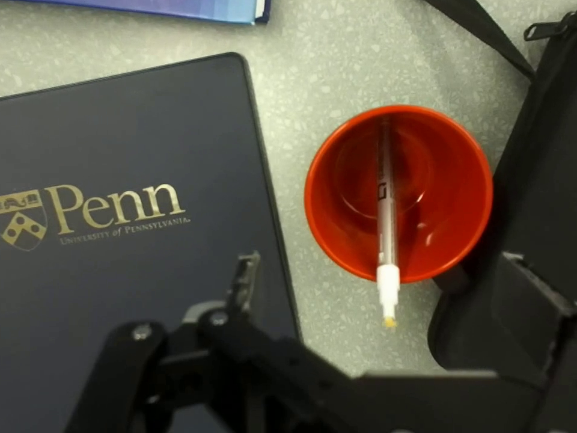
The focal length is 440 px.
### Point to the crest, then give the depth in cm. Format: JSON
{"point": [17, 219], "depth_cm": 31}

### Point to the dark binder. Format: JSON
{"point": [94, 264]}

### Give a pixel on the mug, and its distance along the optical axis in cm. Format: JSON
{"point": [461, 195], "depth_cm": 23}

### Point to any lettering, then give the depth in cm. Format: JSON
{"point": [117, 205], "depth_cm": 31}

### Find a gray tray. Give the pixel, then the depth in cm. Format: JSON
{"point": null, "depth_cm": null}

